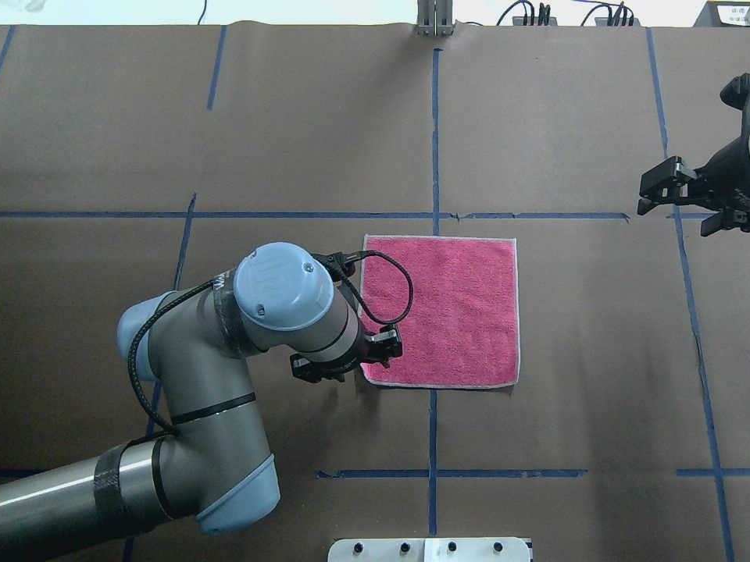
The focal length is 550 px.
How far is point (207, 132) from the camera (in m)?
0.945
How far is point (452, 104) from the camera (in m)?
0.978
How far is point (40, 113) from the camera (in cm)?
96.2
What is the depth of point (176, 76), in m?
0.988
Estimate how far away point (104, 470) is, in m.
0.470
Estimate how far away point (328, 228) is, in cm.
89.0
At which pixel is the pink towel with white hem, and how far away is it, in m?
(459, 328), 0.829 m
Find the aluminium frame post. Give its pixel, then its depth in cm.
(434, 16), 98.9 cm
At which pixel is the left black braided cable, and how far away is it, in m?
(148, 417), 0.781 m
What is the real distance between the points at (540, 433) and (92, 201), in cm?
80.3
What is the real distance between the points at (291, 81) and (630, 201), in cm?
63.6
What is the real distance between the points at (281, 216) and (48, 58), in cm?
56.3
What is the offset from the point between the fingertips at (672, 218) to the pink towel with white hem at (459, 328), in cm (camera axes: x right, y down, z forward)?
-27.1, 15.2, 12.4
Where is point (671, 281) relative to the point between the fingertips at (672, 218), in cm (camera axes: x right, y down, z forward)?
6.2, 8.1, 15.4
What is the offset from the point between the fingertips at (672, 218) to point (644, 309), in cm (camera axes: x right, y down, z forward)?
1.5, 12.4, 14.2
